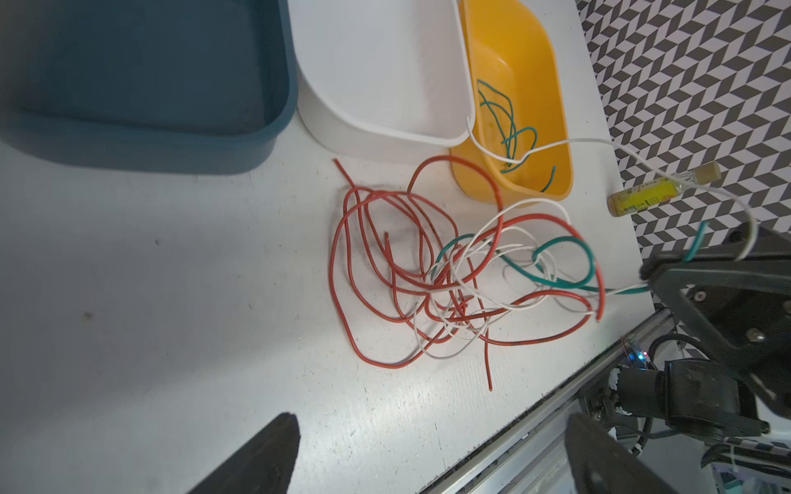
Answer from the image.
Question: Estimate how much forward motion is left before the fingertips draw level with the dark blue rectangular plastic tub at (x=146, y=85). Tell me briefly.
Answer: 17.2 cm along the approach axis.

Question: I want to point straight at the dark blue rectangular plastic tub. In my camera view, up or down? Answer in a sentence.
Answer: Shift up, then it points at the dark blue rectangular plastic tub.

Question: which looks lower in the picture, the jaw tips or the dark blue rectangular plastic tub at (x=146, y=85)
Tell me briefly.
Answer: The jaw tips are lower in the picture.

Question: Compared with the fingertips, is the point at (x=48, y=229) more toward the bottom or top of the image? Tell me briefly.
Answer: The point at (x=48, y=229) is closer to the top edge than the fingertips.

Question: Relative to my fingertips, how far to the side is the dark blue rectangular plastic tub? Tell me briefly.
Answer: Maybe 19.3 cm to the left.

